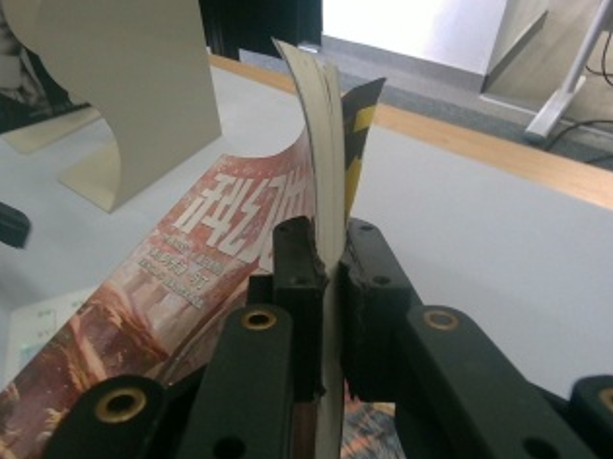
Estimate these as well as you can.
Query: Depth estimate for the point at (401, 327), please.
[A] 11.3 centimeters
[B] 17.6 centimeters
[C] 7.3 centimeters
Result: C
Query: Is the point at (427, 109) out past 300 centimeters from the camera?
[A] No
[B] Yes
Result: A
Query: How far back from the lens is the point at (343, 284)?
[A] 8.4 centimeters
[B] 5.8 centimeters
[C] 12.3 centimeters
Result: A
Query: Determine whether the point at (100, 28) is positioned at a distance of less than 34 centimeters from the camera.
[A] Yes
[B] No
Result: A
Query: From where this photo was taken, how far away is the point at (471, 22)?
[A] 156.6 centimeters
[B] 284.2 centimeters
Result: A
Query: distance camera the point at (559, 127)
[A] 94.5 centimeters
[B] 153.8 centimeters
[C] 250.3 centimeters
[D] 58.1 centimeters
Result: B
